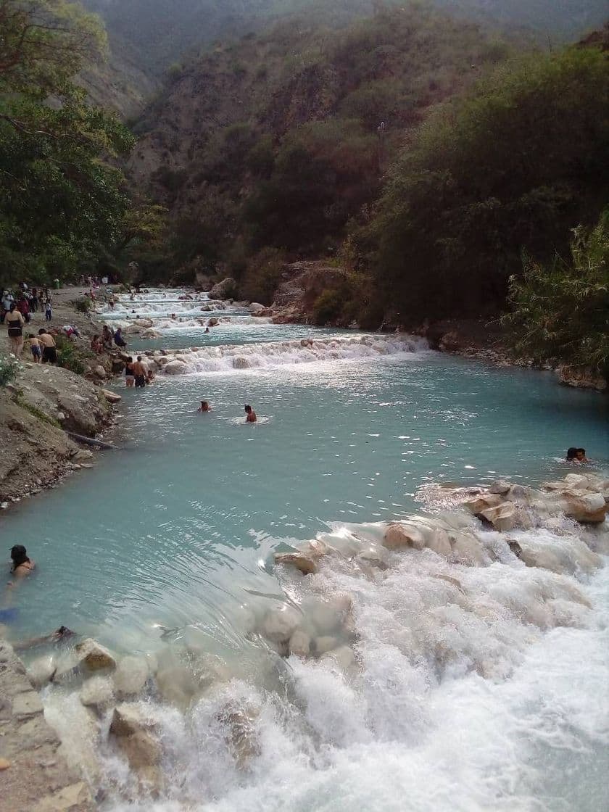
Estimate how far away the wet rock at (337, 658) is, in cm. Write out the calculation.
Endpoints: (319, 658), (355, 658)
True span ~ 30.5 cm
Apparent span = 355 - 319 = 36 px
Focal length ~ 590 px
Distance from the camera = focal length * true span / apparent span = 590 * 30.5 / 36 = 499.9 cm
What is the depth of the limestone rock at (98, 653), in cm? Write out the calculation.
Endpoints: (78, 658), (115, 658)
True span ~ 28.9 cm
Apparent span = 115 - 78 = 37 px
Distance from the camera = focal length * true span / apparent span = 590 * 28.9 / 37 = 460.8 cm
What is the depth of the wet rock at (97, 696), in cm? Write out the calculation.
Endpoints: (101, 676), (101, 716)
True span ~ 29.3 cm
Apparent span = 716 - 676 = 40 px
Distance from the camera = focal length * true span / apparent span = 590 * 29.3 / 40 = 432.2 cm
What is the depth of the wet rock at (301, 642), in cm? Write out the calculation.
Endpoints: (299, 630), (299, 657)
True span ~ 23.3 cm
Apparent span = 657 - 630 = 27 px
Distance from the camera = focal length * true span / apparent span = 590 * 23.3 / 27 = 509.1 cm
